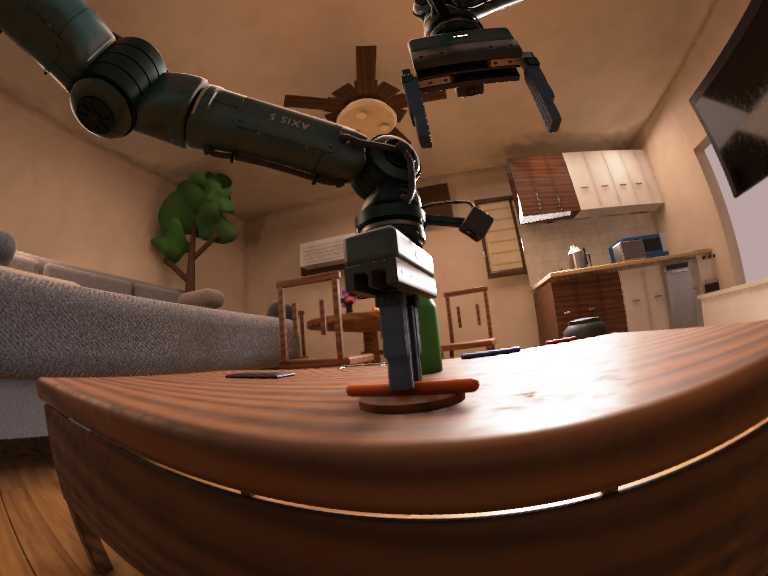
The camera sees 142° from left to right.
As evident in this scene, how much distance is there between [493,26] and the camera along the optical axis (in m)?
1.658

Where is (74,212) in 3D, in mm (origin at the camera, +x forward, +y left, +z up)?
(1859, 2982, 727)

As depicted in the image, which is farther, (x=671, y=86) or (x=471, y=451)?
(x=671, y=86)

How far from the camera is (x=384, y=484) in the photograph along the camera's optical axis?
0.485 feet

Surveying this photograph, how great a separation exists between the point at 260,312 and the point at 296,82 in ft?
10.740

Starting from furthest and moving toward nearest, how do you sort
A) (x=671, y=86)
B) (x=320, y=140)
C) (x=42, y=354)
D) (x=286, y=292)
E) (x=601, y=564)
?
(x=286, y=292) > (x=671, y=86) > (x=42, y=354) > (x=320, y=140) > (x=601, y=564)

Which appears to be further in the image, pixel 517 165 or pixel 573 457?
pixel 517 165

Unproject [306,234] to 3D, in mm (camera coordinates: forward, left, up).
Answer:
(4388, 1130, 780)

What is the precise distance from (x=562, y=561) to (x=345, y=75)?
9.364ft

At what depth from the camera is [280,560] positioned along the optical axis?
15.4cm

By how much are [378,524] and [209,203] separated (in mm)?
3258

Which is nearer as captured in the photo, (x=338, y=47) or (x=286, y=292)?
(x=338, y=47)

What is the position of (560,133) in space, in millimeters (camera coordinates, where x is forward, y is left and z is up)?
(2987, -2117, 1853)

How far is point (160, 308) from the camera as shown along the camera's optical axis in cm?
121.4

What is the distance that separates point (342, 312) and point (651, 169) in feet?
14.761

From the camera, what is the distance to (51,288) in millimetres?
670

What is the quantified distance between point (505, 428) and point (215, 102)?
33.8 centimetres

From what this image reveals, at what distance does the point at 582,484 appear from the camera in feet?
0.391

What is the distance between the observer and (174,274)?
3.203 meters

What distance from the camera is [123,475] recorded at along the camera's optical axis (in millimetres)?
211

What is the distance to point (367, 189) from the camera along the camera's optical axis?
304 millimetres

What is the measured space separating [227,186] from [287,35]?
2239 millimetres

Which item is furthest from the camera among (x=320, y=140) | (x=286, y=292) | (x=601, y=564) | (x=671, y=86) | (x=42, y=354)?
(x=286, y=292)
